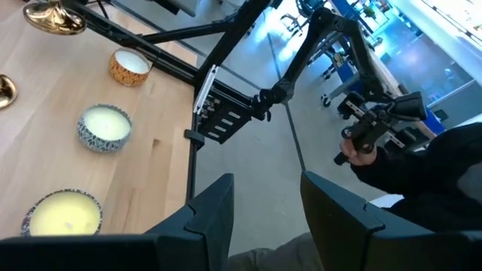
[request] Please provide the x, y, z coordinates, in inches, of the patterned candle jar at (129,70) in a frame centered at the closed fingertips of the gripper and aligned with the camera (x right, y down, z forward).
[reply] (-7.6, -5.0, 11.1)
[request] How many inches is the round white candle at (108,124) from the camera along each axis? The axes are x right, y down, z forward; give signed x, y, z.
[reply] (-6.9, -0.7, 12.4)
